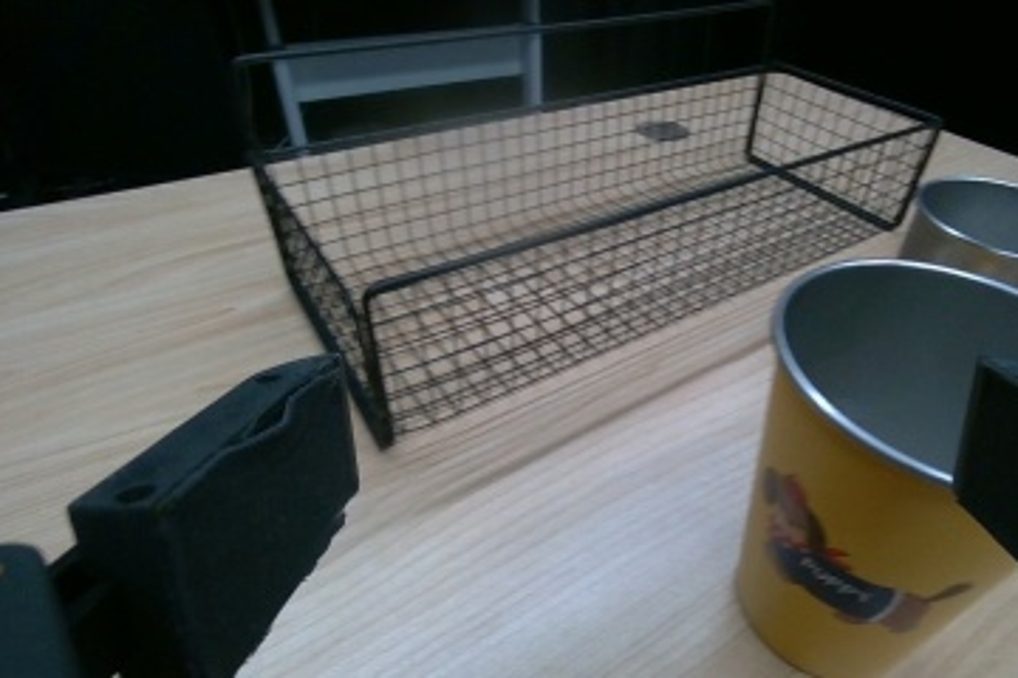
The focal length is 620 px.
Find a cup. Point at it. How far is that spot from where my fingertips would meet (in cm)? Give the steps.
Where the fingertips would meet: pixel (643, 380), depth ≈ 11.4 cm
Cup: pixel (872, 557), depth ≈ 14.2 cm
Forward = object depth - fingertip depth = 14.2 - 11.4 = 2.8 cm
Right of the fingertips ≈ 5.6 cm
Down from the fingertips ≈ 4.3 cm
Straight-line distance = sqrt(forward^2 + right^2 + down^2) = sqrt(2.8^2 + 5.6^2 + 4.3^2) = 7.6 cm
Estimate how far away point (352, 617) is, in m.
0.202
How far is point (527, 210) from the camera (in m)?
0.420
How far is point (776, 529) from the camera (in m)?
0.166
